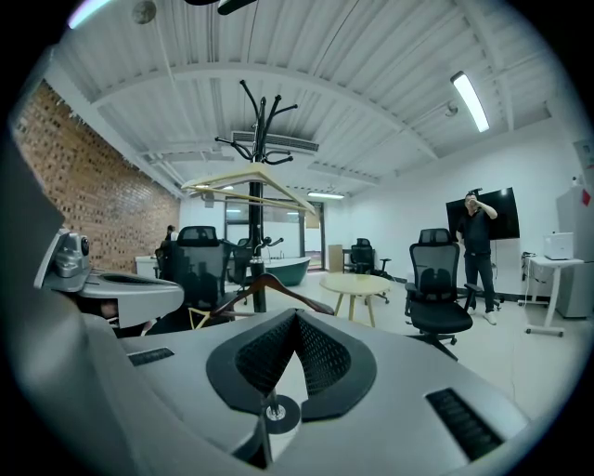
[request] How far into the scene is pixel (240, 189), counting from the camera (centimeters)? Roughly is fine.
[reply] Pixel (240, 189) sits about 577 centimeters away.
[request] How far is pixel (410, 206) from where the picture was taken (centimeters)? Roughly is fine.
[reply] That's 373 centimeters.
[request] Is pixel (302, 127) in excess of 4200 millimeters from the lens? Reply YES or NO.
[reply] NO
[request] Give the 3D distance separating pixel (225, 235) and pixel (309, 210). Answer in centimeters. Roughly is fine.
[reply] Around 592 centimeters.
